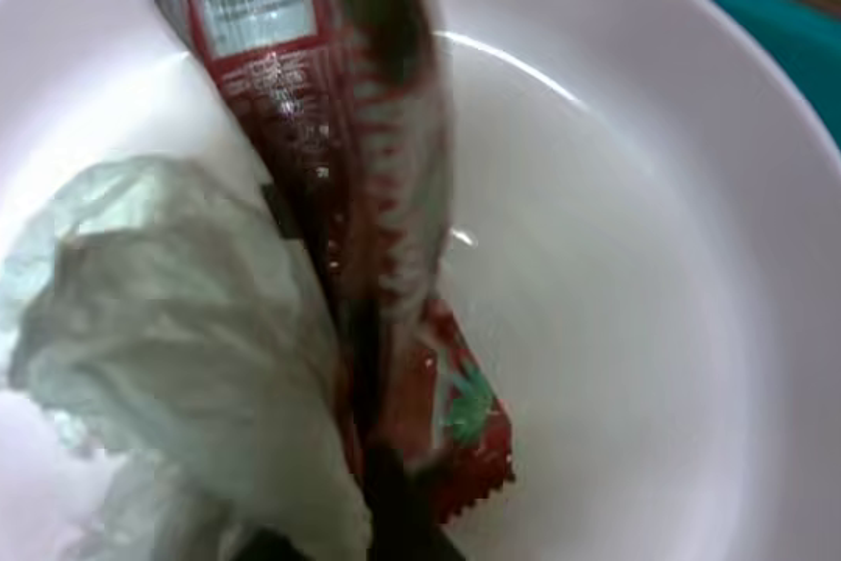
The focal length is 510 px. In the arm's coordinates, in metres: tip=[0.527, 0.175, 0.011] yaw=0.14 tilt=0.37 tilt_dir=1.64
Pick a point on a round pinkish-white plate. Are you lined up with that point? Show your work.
Round pinkish-white plate: at (650, 271)
Going straight down, the gripper lands at: (347, 458)
Error right in the image ~ 0.058 m
Error up in the image ~ 0.036 m
Image right, in the arm's axes = (cos(yaw), sin(yaw)) = (cos(0.14), sin(0.14)) = (0.990, 0.140)
Image up, in the arm's axes = (-sin(yaw), cos(yaw)) = (-0.140, 0.990)
Move = error right * image right + error up * image up = 0.058 * (0.990, 0.140) + 0.036 * (-0.140, 0.990) = (0.052, 0.044) m
New position = tip + move = (0.527, 0.175) + (0.052, 0.044) = (0.579, 0.219) m
Distance to move = sqrt(0.052**2 + 0.044**2) = 0.068 m
Lined up (within 0.02 m)? 0.068 >= 0.02, so no
